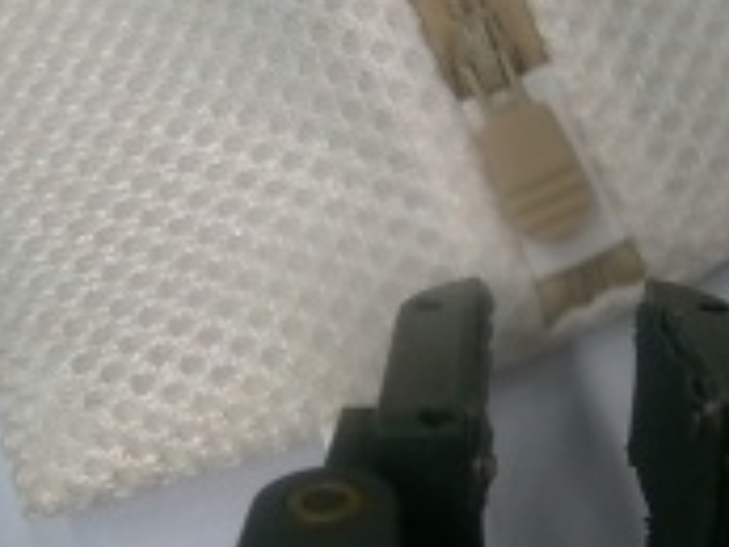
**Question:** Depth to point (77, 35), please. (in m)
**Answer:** approximately 0.142 m

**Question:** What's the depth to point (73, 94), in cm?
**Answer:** approximately 14.1 cm

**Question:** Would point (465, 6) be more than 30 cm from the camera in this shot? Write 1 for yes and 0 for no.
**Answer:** 0

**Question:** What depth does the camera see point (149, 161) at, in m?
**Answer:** approximately 0.136 m

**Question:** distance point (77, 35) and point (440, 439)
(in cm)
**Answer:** approximately 9.8 cm

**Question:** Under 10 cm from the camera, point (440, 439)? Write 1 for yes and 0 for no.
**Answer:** 1

